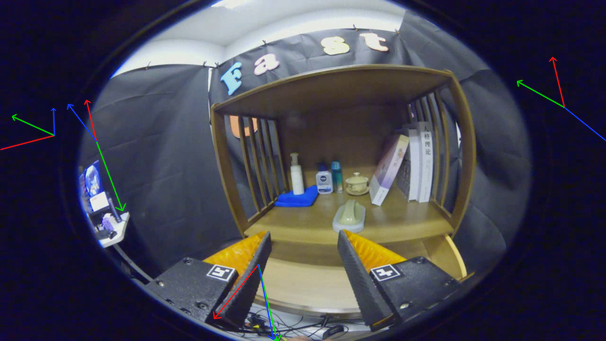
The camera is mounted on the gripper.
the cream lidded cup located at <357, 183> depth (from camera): 50.4 cm
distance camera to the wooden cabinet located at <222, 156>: 32.8 cm
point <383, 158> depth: 48.7 cm
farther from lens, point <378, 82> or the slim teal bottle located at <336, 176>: the slim teal bottle located at <336, 176>
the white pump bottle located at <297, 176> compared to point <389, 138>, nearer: point <389, 138>
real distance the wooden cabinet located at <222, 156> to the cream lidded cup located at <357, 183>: 42.5 cm
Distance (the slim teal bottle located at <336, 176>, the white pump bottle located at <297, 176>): 15.4 cm
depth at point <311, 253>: 40.1 cm
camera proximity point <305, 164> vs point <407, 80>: point <407, 80>
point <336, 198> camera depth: 53.1 cm
